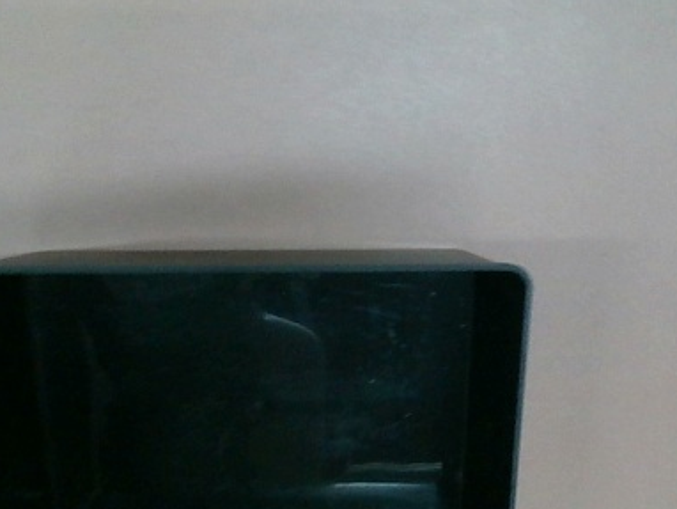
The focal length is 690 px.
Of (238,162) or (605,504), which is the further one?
(605,504)

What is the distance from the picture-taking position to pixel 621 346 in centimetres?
47.5

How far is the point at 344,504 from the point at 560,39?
0.342 metres

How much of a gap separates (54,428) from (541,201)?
1.170 ft

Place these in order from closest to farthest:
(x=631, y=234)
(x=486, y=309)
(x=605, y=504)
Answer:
(x=486, y=309) < (x=631, y=234) < (x=605, y=504)

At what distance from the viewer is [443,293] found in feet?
1.476

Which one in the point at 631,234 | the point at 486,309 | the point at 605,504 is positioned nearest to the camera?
the point at 486,309

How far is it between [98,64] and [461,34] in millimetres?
224

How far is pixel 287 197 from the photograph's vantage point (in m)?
0.454

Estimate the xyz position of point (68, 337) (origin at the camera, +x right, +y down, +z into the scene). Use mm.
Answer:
(-173, 54, 444)

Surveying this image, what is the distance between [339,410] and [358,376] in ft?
0.091

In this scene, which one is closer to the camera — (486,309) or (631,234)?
(486,309)

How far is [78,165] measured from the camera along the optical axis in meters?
0.448

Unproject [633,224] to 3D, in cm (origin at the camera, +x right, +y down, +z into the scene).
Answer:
(20.0, -2.0, 46.0)

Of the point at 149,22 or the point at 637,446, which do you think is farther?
the point at 637,446

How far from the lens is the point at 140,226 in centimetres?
45.5

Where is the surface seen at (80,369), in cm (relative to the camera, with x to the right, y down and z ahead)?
(-16.8, 7.6, 44.9)

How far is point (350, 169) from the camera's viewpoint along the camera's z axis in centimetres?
45.1

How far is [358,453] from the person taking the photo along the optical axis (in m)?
0.468

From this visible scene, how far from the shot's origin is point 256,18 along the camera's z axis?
1.424ft

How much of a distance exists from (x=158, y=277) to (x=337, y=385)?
0.136m

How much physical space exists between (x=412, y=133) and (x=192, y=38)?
5.77 inches

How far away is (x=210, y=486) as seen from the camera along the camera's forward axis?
1.537 feet
